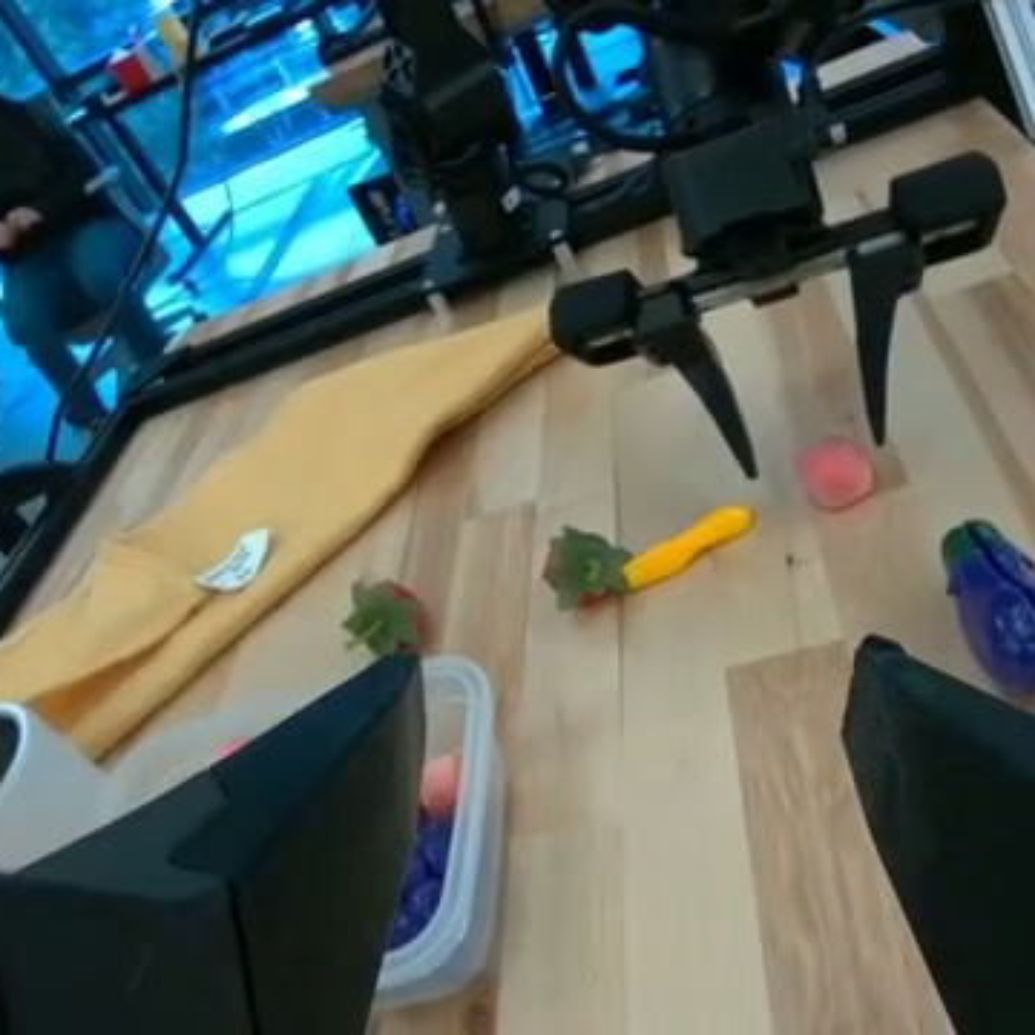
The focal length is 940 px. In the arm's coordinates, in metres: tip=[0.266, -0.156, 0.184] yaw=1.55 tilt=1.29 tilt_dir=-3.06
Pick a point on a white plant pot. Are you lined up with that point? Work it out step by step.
White plant pot: pixel (44, 809)
Where the gripper would land if lowered vertically: below the image
Offset right in the image ≈ -0.286 m
Offset up in the image ≈ 0.159 m
Image right, in the arm's axes = (cos(yaw), sin(yaw)) = (cos(1.55), sin(1.55)) = (0.021, 1.000)
Image up, in the arm's axes = (-sin(yaw), cos(yaw)) = (-1.000, 0.021)
Move = offset right × image right + offset up × image up = -0.286 × (0.021, 1.000) + 0.159 × (-1.000, 0.021) = (-0.165, -0.283) m
Target = tip + move = (0.266, -0.156) + (-0.165, -0.283) = (0.101, -0.439) m
Distance to move = √((-0.165)² + (-0.283)²) = 0.328 m
Lined up (within 0.02 m)? 0.328 ≥ 0.02, so no
